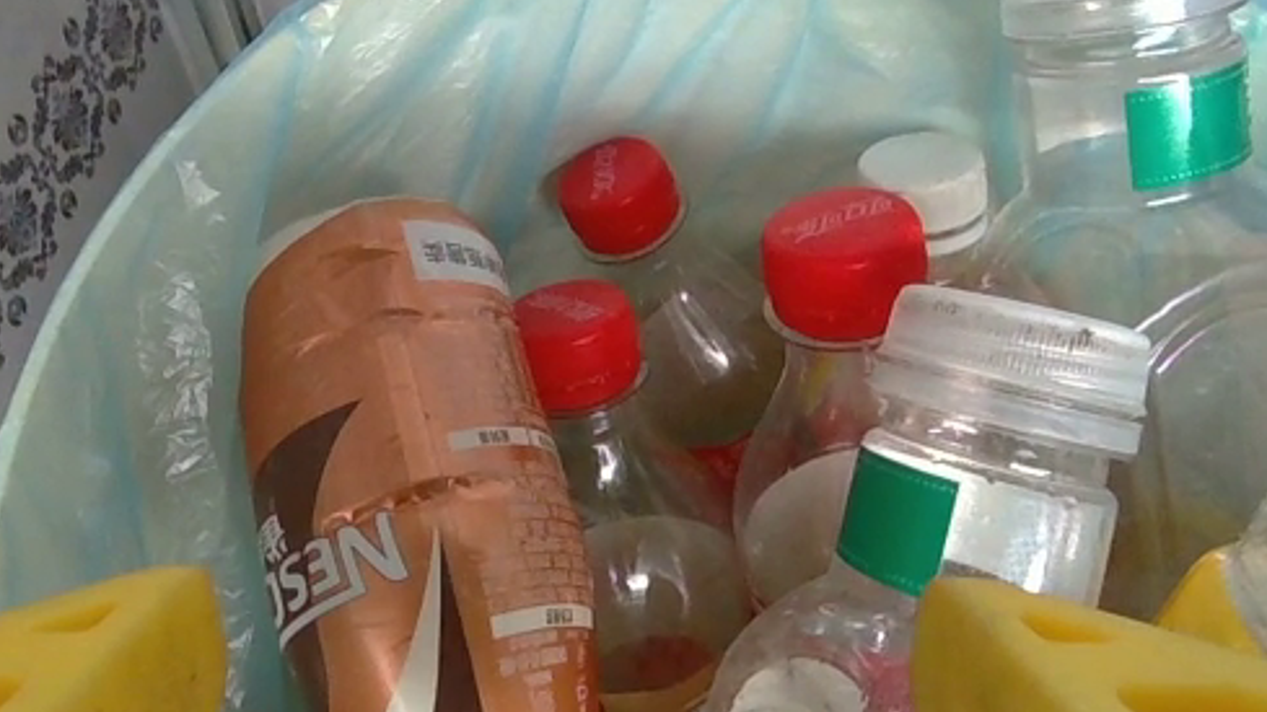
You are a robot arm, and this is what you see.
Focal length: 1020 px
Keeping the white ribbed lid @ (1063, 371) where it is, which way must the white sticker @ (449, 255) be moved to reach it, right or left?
Right.
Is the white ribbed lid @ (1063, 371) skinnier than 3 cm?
Yep.
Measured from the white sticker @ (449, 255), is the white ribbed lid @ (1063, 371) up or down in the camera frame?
Down.
